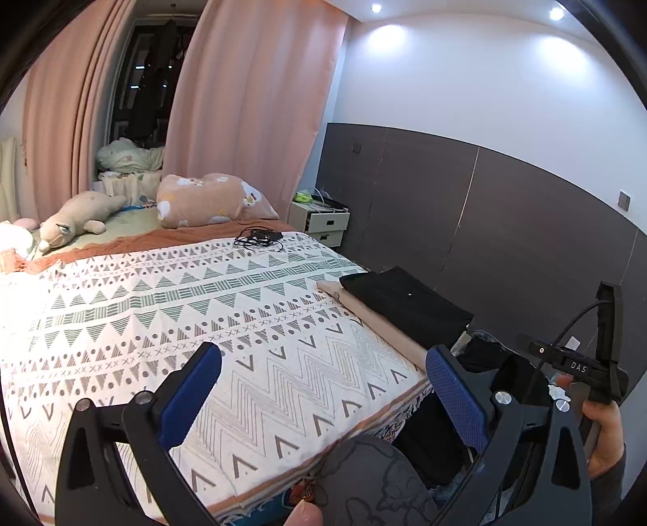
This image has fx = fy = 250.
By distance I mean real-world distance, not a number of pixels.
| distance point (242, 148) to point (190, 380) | 1.8 m |
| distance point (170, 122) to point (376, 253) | 1.7 m |
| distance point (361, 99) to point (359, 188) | 0.8 m |
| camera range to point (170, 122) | 1.1 m |
